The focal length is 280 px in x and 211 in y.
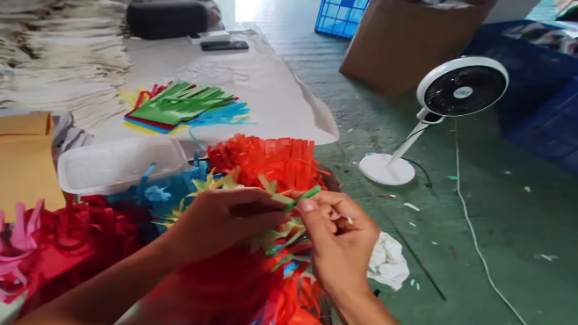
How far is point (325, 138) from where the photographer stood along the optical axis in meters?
0.62

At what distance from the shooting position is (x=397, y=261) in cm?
39.3

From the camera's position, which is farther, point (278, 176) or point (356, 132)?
point (356, 132)

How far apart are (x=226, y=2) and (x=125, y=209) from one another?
1926 millimetres

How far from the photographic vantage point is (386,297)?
3.658 feet

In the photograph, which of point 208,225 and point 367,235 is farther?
point 367,235

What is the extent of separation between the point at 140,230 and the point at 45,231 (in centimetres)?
12.0

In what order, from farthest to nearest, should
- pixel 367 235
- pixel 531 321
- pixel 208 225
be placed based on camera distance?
1. pixel 531 321
2. pixel 367 235
3. pixel 208 225

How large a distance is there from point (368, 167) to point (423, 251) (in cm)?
62.5

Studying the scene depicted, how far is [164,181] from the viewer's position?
1.341ft

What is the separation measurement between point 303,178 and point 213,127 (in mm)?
255

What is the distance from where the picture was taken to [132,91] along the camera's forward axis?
660 millimetres

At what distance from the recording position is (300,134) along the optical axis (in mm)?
617

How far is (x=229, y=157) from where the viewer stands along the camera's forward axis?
1.633 ft

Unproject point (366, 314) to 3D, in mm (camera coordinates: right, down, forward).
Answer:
(71, 190, 261)

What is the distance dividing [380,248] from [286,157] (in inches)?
9.92

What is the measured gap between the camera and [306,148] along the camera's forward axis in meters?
0.57

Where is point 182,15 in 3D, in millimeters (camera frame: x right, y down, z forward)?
(-390, -696, 1002)

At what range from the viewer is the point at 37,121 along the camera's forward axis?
383 millimetres

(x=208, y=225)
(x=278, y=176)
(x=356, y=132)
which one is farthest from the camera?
(x=356, y=132)

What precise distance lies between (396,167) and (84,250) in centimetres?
168.0

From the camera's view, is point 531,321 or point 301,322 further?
point 531,321

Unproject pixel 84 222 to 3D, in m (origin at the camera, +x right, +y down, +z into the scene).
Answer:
(-0.280, 0.109, 0.325)
